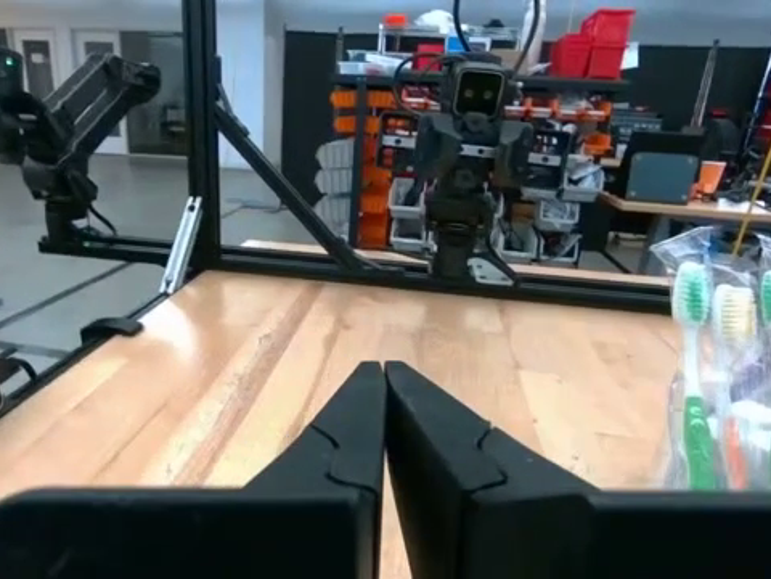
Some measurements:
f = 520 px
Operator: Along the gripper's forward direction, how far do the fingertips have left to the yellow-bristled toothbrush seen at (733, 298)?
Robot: It's 135 mm.
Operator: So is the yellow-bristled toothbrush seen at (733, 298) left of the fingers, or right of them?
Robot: right
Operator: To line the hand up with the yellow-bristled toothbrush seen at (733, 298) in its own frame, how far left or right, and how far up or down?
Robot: Go 182 mm to the right and 33 mm down.
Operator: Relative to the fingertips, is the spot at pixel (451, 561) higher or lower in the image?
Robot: In the image, the spot at pixel (451, 561) appears lower than the fingertips.
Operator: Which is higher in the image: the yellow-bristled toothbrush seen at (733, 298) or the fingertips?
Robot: In the image, the yellow-bristled toothbrush seen at (733, 298) appears higher than the fingertips.
